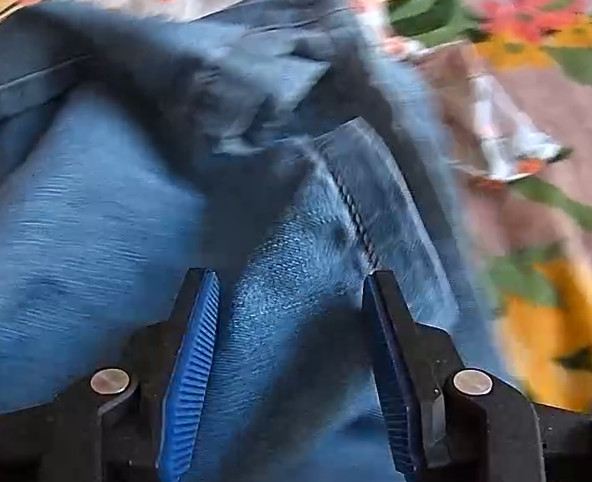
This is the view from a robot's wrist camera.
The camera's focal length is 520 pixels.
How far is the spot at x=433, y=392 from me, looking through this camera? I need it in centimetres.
That's 8.5 cm.
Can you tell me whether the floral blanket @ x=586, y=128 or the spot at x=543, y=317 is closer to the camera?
Closer: the spot at x=543, y=317
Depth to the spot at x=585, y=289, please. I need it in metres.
Its depth is about 0.400 m.
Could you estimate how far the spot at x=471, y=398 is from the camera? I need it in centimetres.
8.1 cm from the camera.
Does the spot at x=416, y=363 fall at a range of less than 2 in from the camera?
no
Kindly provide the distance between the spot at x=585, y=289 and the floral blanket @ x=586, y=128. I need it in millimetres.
The distance is about 210 mm.
